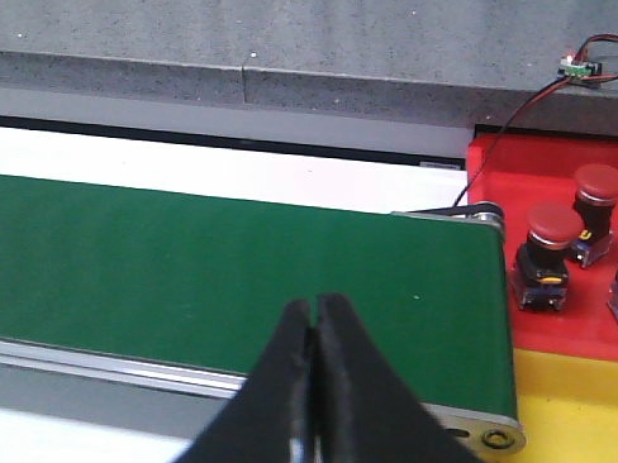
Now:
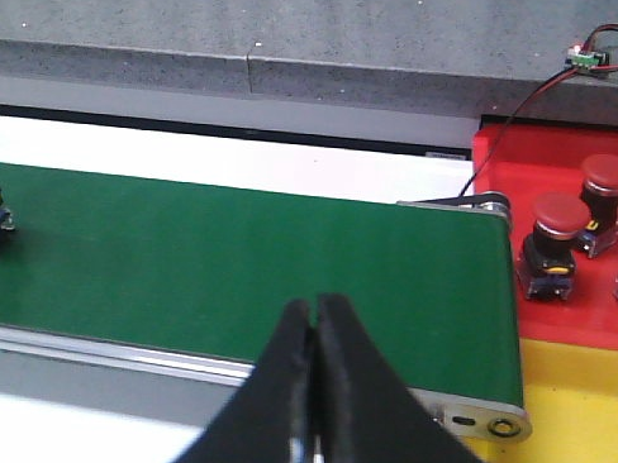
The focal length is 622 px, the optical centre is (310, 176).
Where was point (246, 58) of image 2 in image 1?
[241, 69]
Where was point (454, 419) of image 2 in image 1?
[448, 430]
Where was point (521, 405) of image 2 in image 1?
[514, 416]
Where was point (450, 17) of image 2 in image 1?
[443, 27]
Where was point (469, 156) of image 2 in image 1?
[463, 166]
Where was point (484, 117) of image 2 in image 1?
[477, 126]
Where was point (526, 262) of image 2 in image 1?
[519, 272]
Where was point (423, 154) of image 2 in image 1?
[417, 164]
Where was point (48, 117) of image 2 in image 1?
[43, 127]
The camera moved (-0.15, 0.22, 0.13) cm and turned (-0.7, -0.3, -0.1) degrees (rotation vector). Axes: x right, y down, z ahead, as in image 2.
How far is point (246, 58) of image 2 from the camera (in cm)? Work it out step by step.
Same point in image 1: (241, 69)
Lens distortion: small
With the camera's turn undone = (241, 69) rotated by (0.7, 0.3, 0.1) degrees = (244, 61)
Shift in y = 61 - 58 = 3 px, too small to triangulate
Depth by eye ≈ 57.8 cm
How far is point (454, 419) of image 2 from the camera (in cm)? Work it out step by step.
Same point in image 1: (448, 430)
Lens distortion: small
With the camera's turn undone = (448, 430) rotated by (0.7, 0.3, 0.1) degrees = (450, 422)
Shift in x = 450 - 454 = -4 px, too small to triangulate
Depth by eye ≈ 32.5 cm
